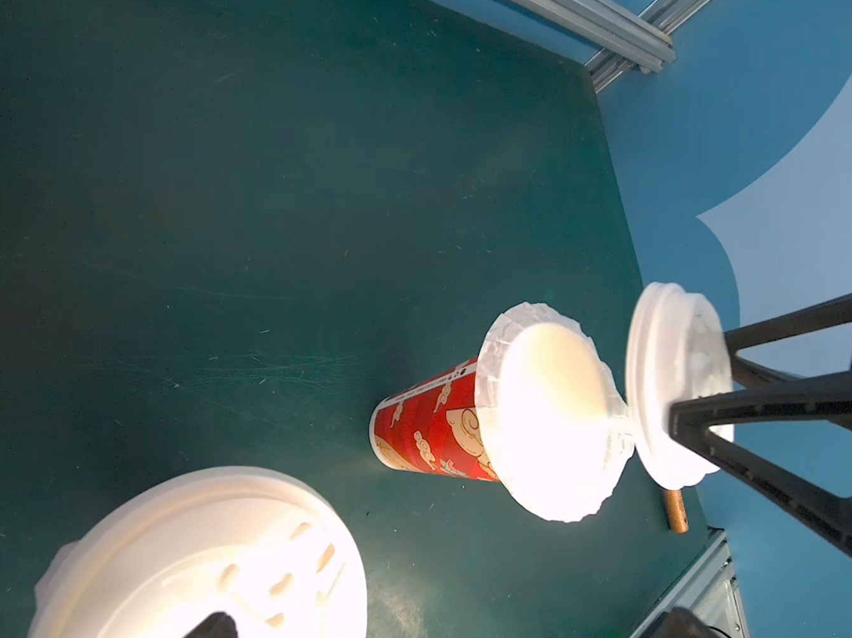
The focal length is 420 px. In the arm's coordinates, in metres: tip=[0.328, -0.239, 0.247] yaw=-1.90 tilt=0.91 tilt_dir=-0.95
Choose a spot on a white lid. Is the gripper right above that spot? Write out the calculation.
White lid: pixel (677, 359)
Going straight down, the gripper lands at: (345, 571)
Error right in the image ≈ 0.118 m
Error up in the image ≈ 0.073 m
Image right, in the arm's axes = (cos(yaw), sin(yaw)) = (cos(-1.90), sin(-1.90)) = (-0.323, -0.946)
Image up, in the arm's axes = (-sin(yaw), cos(yaw)) = (0.946, -0.323)
Move = error right · image right + error up · image up = 0.118 · (-0.323, -0.946) + 0.073 · (0.946, -0.323) = (0.031, -0.135) m
Target = tip + move = (0.328, -0.239) + (0.031, -0.135) = (0.359, -0.374) m
Length of the move = √(0.031² + (-0.135)²) = 0.139 m
Lined up (within 0.02 m)? 0.139 ≥ 0.02, so no
